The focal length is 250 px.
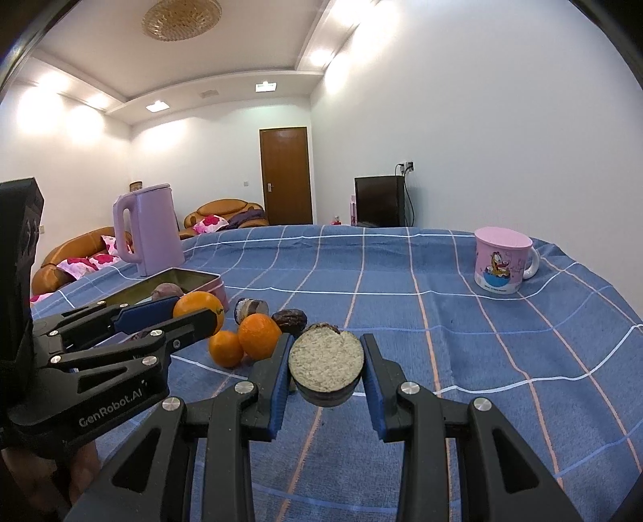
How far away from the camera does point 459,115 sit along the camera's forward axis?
0.987 metres

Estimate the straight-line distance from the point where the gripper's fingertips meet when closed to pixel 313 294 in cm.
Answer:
22.7

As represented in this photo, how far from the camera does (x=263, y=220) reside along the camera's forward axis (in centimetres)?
352.4

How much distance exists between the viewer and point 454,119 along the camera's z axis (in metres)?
1.032

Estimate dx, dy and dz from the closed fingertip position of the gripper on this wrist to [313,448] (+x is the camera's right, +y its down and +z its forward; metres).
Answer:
(-0.008, 0.073, 0.000)

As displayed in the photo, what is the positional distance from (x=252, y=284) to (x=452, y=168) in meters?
1.320

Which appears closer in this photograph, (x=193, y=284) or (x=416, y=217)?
(x=193, y=284)

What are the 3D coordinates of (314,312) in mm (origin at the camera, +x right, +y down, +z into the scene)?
(-12, 45, 304)

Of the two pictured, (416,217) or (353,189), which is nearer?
(416,217)

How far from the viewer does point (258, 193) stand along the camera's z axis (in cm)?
415.8

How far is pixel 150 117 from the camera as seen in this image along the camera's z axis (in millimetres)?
3031

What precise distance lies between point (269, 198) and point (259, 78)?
7.175 feet

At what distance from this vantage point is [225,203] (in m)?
3.783

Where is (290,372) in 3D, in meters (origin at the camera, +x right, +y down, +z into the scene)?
(-0.015, 0.042, 0.101)

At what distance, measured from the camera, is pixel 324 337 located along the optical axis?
0.107 metres

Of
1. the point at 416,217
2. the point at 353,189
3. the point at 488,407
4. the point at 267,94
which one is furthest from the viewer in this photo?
the point at 267,94

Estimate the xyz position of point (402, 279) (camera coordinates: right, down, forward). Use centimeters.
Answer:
(12.3, 0.5, 37.9)

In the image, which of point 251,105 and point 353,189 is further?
point 251,105

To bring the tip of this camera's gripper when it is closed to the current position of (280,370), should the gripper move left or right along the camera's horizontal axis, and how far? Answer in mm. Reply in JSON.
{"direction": "left", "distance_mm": 18}

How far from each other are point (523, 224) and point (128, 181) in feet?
17.423

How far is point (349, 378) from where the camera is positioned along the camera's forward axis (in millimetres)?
91

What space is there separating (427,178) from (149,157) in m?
4.577

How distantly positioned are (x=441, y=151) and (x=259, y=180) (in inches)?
139.88

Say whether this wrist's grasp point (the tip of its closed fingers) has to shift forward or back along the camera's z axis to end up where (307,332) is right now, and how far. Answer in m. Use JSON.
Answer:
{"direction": "back", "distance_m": 0.019}

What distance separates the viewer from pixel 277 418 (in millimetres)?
70

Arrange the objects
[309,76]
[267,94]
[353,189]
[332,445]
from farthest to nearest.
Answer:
[267,94], [309,76], [353,189], [332,445]

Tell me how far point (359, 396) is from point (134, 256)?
0.572m
